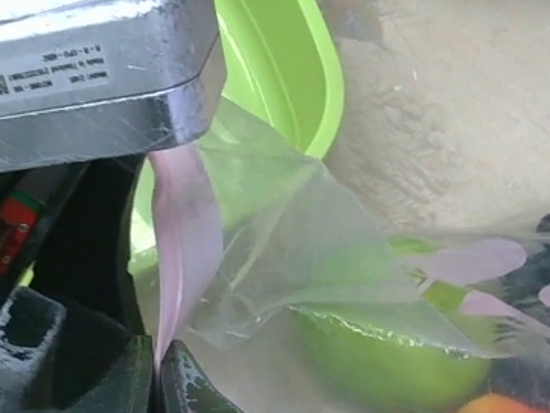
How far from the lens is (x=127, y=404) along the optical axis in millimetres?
94

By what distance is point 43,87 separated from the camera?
9.8 cm

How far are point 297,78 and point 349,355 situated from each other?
0.473ft

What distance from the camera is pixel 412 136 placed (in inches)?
15.29

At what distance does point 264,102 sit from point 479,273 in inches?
6.00

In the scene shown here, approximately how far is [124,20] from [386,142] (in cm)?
30.7

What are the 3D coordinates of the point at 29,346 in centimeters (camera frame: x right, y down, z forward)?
(-4.3, 2.5, 11.2)

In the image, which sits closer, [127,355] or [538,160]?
[127,355]

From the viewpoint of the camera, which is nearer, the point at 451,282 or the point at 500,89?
the point at 451,282

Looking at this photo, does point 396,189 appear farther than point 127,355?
Yes

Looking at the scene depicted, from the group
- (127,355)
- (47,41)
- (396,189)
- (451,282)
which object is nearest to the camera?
(47,41)

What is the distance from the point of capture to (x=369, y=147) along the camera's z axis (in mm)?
387

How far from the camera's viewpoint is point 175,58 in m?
0.097

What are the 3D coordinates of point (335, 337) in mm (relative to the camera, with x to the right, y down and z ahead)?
(26, 59, 308)

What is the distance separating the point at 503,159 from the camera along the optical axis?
38.3cm

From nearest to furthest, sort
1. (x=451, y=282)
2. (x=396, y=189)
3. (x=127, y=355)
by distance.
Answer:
(x=127, y=355)
(x=451, y=282)
(x=396, y=189)

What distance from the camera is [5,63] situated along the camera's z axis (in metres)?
0.096

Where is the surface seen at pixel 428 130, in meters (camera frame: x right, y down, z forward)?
(0.084, -0.043, 0.390)

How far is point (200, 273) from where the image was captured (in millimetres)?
145

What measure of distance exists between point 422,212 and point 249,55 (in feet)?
0.447

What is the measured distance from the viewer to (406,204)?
375mm

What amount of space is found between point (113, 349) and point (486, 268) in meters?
0.198

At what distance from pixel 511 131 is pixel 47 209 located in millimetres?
306
